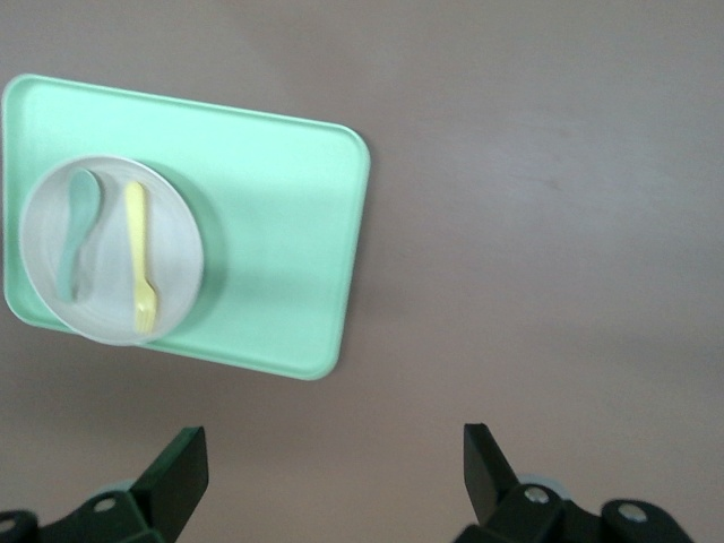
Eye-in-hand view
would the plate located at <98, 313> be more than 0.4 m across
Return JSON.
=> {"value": false}
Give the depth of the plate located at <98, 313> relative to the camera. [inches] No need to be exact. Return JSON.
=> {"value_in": 19}
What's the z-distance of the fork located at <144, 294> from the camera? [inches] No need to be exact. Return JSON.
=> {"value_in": 18}
